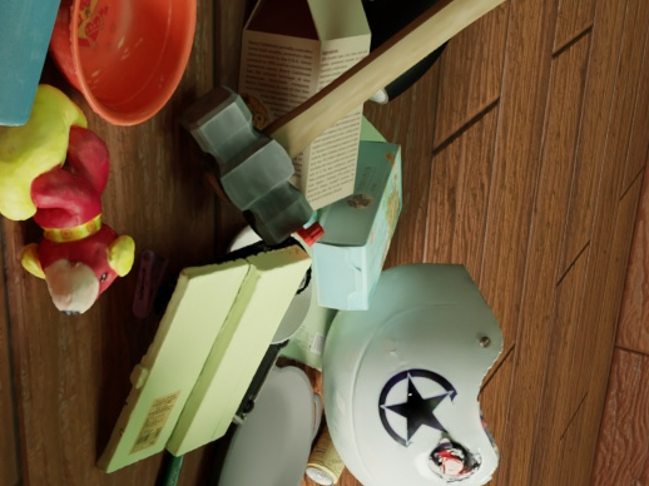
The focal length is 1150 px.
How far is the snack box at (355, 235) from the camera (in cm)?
106.7
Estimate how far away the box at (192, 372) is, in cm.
85.8
